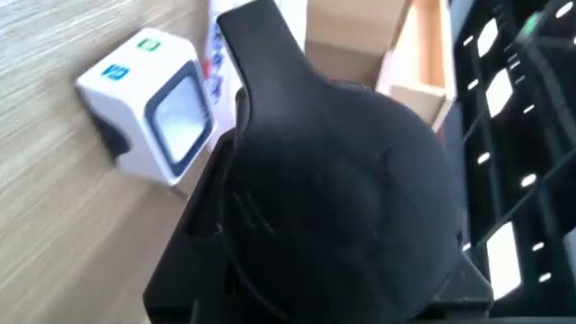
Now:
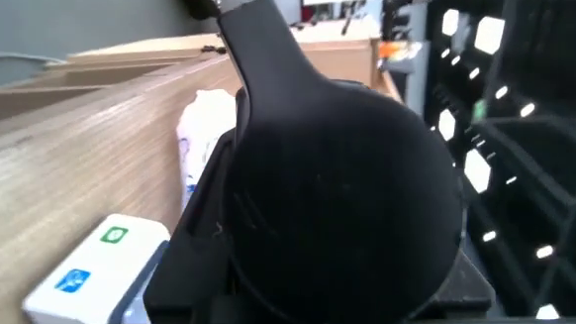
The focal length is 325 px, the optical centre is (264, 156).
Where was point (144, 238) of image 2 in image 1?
[174, 52]
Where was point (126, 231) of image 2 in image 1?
[159, 44]
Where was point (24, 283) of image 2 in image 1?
[75, 65]
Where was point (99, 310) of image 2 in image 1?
[138, 96]
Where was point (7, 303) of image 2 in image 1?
[63, 77]
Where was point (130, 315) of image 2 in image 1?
[160, 110]
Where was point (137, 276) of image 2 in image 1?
[168, 81]
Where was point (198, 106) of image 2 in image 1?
out of view
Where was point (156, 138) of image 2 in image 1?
out of view
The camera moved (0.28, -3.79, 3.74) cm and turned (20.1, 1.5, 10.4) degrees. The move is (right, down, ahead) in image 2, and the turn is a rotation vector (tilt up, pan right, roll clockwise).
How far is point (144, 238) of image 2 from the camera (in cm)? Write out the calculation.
Same point in image 1: (174, 52)
Lens distortion: small
Corrected for the turn = (174, 52) rotated by (-20.1, -1.5, -10.4) degrees = (162, 186)
Parallax in y = 186 − 238 = -52 px
Pixels from centre = 186 − 156 = 30 px
Depth = (focal length × move down − pixels from centre × move ahead) / parallax = (325 × (-3.79) − 30 × 3.74) / (-52) = (-1231.75 − 112.2) / (-52) = -1343.95 / (-52) = 25.8 cm
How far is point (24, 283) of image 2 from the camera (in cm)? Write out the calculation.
Same point in image 1: (75, 65)
Lens distortion: small
Corrected for the turn = (75, 65) rotated by (-20.1, -1.5, -10.4) degrees = (64, 216)
Parallax in y = 216 − 283 = -67 px
Pixels from centre = 216 − 156 = 60 px
Depth = (focal length × move down − pixels from centre × move ahead) / parallax = (325 × (-3.79) − 60 × 3.74) / (-67) = (-1231.75 − 224.4) / (-67) = -1456.15 / (-67) = 21.7 cm
